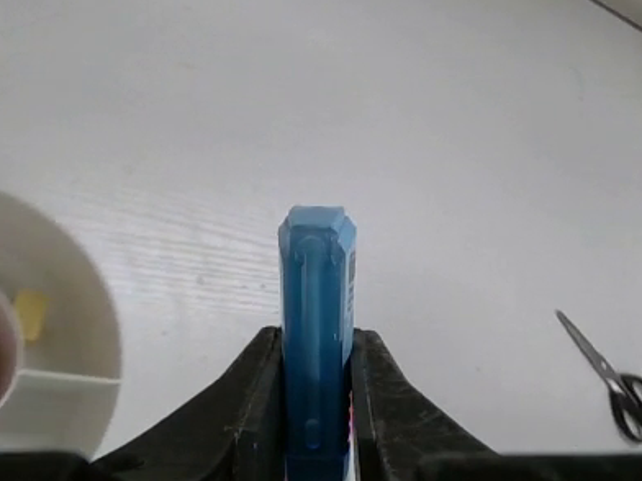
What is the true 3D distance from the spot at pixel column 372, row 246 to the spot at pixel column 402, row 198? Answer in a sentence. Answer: The estimated distance from the spot at pixel column 402, row 198 to the spot at pixel column 372, row 246 is 53 millimeters.
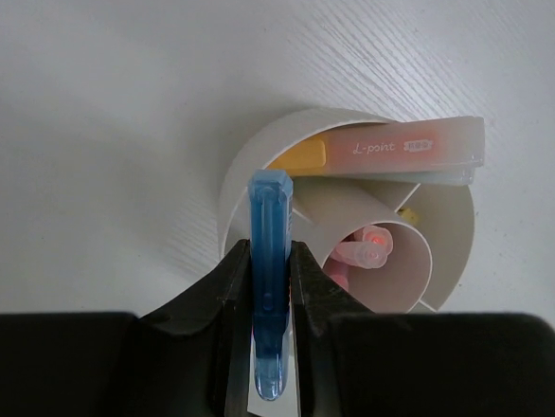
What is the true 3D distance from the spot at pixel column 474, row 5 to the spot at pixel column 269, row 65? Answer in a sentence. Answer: The estimated distance from the spot at pixel column 269, row 65 to the spot at pixel column 474, row 5 is 155 millimeters.
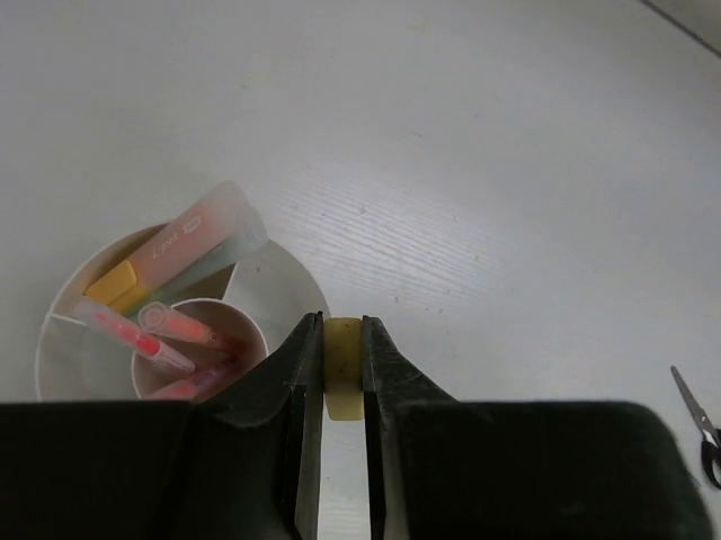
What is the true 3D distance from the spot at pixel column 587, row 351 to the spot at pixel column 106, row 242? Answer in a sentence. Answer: The estimated distance from the spot at pixel column 106, row 242 to the spot at pixel column 587, row 351 is 434 millimeters.
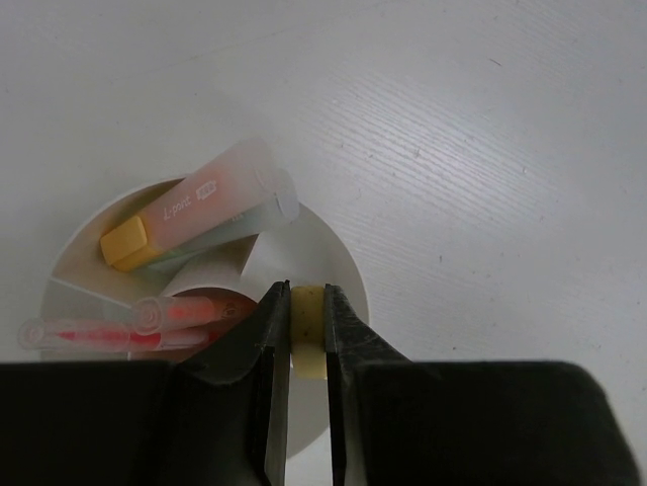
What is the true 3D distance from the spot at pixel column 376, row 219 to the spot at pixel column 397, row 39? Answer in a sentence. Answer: The estimated distance from the spot at pixel column 397, row 39 to the spot at pixel column 376, row 219 is 121 millimeters.
